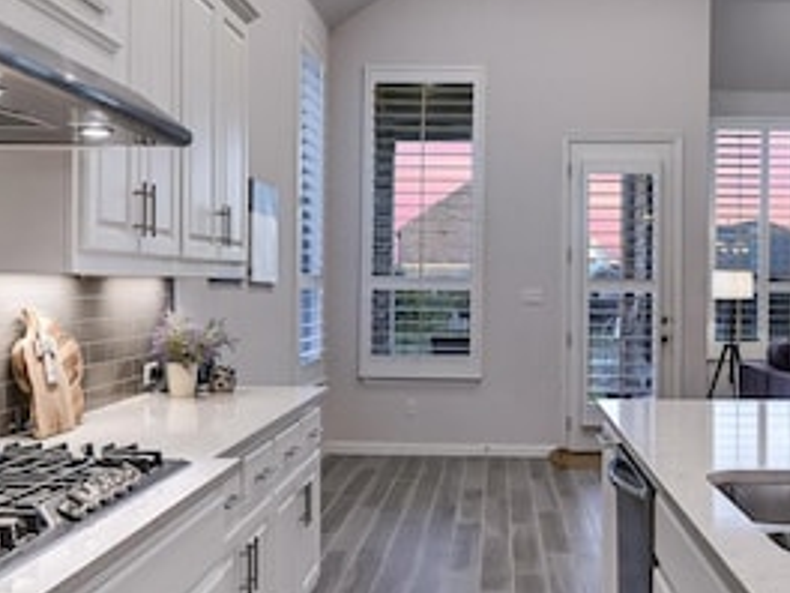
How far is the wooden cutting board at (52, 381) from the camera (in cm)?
242.8
